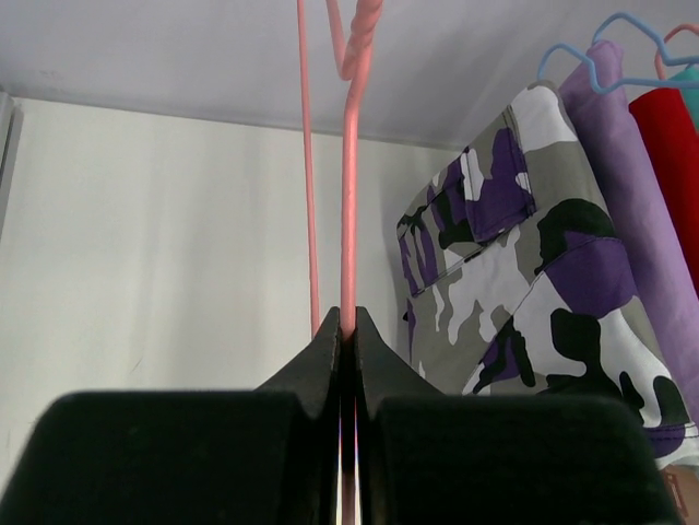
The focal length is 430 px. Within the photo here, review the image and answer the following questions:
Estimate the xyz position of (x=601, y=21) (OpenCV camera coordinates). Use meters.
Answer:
(0.283, -0.278, 0.482)

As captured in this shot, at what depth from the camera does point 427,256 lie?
0.44m

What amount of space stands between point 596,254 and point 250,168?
439 mm

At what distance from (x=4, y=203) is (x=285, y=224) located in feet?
1.03

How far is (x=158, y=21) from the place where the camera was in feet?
1.49

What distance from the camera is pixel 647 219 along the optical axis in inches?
10.83

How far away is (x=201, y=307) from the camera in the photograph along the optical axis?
484mm

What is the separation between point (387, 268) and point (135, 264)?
30.1 cm

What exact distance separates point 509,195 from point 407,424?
32.0cm

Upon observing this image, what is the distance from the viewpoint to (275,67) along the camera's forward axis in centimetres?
51.8

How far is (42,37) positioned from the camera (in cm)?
46.7

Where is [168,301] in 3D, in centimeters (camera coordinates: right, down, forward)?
(-20.8, 4.0, 47.8)

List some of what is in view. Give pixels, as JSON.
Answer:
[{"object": "pink wire hanger", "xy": [350, 220]}]

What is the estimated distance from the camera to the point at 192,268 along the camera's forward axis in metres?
0.50

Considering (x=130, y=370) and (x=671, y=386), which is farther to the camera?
(x=130, y=370)

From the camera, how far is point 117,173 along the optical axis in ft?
1.72

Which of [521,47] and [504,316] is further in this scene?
[521,47]

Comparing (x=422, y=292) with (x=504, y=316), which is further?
(x=422, y=292)
